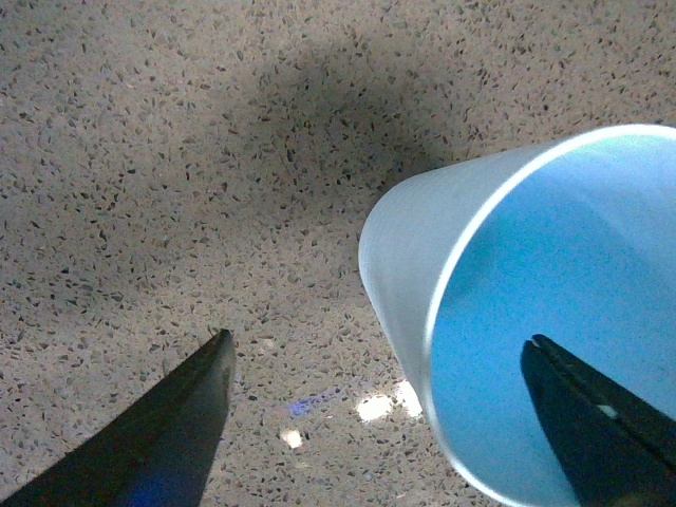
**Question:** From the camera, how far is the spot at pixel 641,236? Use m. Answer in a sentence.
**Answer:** The distance from the camera to the spot at pixel 641,236 is 0.103m.

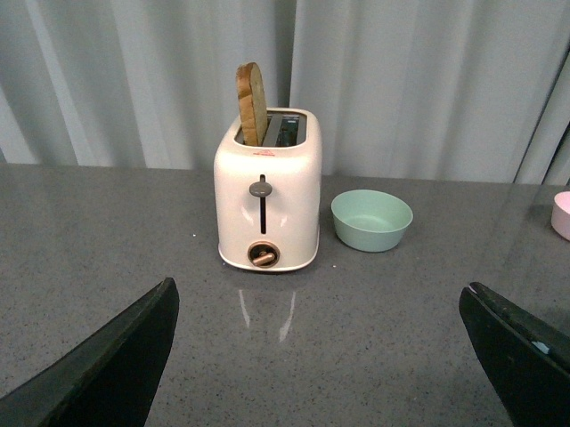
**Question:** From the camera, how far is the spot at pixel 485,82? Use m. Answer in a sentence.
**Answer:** The distance from the camera to the spot at pixel 485,82 is 0.616m.

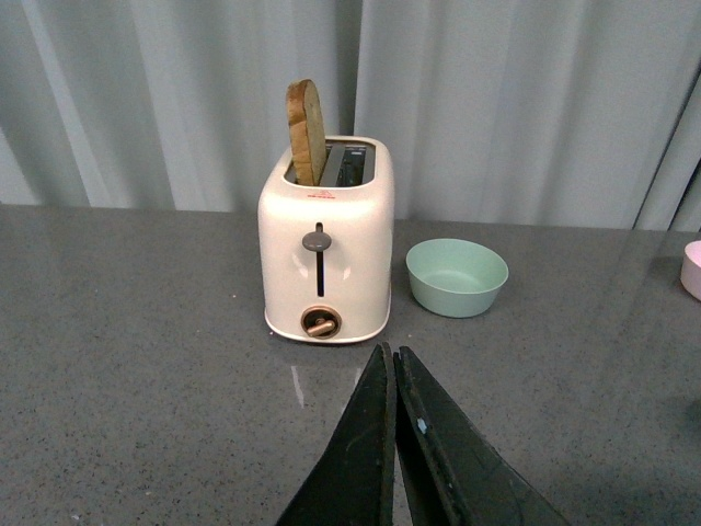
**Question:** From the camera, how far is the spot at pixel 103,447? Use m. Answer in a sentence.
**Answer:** The distance from the camera to the spot at pixel 103,447 is 0.351m.

